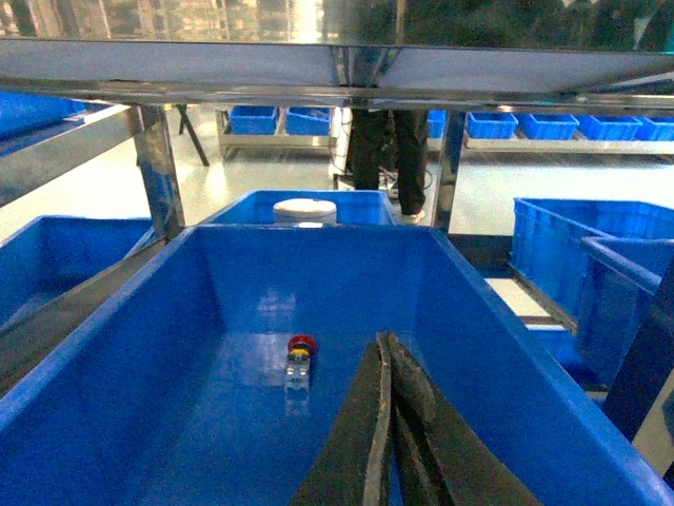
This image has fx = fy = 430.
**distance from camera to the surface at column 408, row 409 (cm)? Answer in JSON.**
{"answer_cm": 7.7}

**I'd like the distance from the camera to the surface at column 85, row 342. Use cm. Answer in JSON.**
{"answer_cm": 32.7}

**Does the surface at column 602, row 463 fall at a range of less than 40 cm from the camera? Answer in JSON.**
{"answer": true}

